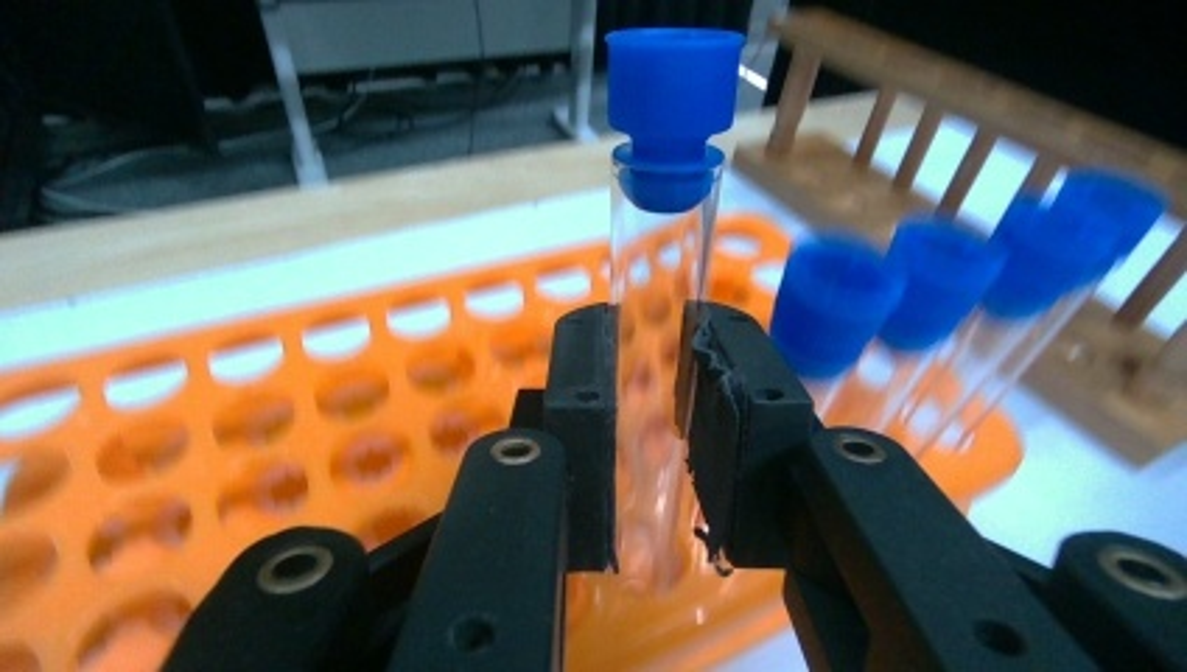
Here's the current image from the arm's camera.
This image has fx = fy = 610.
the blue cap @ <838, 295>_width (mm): 15
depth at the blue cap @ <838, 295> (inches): 3
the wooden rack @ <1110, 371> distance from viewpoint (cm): 23
